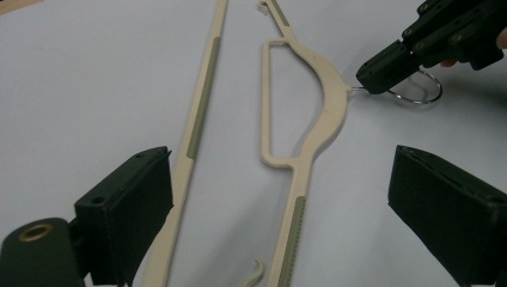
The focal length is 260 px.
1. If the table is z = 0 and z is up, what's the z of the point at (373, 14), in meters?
0.000
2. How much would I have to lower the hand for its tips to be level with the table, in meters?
0.058
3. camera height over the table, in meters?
0.151
